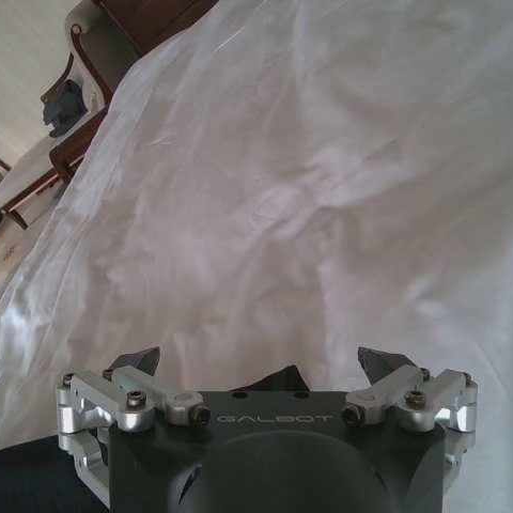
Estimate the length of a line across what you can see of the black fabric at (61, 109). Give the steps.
True size ≈ 36.7 cm
Edge pixels: (48, 123), (82, 90)
Apparent size = √((82 - 48)² + (123 - 90)²) = 47 px
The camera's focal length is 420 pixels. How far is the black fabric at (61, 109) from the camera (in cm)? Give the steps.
Distance = focal length × true size / apparent size = 420 × 36.7 / 47 = 328.0 cm
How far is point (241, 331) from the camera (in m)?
0.352
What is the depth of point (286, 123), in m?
0.500
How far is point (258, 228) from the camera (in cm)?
42.5
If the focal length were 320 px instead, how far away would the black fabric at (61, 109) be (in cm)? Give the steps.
Distance = focal length × true size / apparent size = 320 × 36.7 / 47 = 249.9 cm
